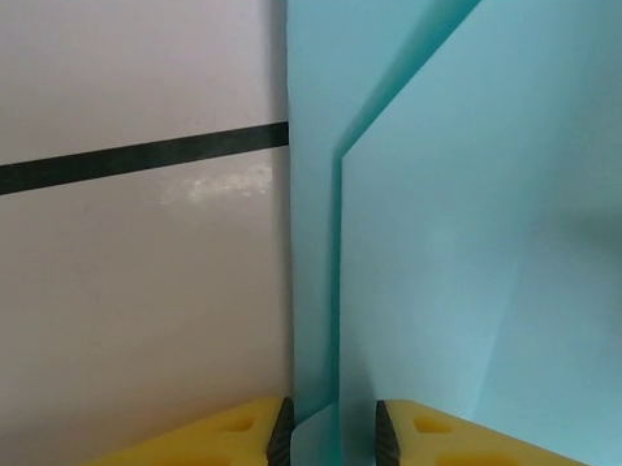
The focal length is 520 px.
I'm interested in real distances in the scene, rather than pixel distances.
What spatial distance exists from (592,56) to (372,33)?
0.205 ft

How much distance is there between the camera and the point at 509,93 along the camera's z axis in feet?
0.35

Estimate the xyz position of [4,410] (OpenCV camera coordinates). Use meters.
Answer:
(-0.045, 0.026, 0.076)

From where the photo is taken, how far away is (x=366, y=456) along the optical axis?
0.318ft

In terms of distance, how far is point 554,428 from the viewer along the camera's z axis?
0.12 m

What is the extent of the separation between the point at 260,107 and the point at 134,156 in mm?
22

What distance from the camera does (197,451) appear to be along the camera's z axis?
0.236 ft

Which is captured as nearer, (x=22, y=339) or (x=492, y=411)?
(x=22, y=339)

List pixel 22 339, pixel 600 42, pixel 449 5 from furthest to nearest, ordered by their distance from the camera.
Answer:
pixel 600 42, pixel 449 5, pixel 22 339

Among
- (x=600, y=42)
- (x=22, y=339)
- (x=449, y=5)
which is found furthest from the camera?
(x=600, y=42)

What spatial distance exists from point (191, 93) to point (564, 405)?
11.3 cm

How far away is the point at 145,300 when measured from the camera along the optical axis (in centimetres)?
8.2

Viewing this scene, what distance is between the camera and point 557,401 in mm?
124

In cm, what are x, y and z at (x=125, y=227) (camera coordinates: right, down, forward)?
(-2.8, -0.1, 8.0)

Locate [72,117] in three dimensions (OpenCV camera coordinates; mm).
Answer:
(-34, -17, 75)

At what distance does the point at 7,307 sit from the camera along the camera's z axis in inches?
2.92

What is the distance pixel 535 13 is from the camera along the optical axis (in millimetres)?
107

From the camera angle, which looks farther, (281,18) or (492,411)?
(492,411)

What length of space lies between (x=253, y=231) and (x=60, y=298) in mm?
31

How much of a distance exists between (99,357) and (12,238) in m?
0.02

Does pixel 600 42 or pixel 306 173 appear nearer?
pixel 306 173

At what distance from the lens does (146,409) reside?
8.4 cm
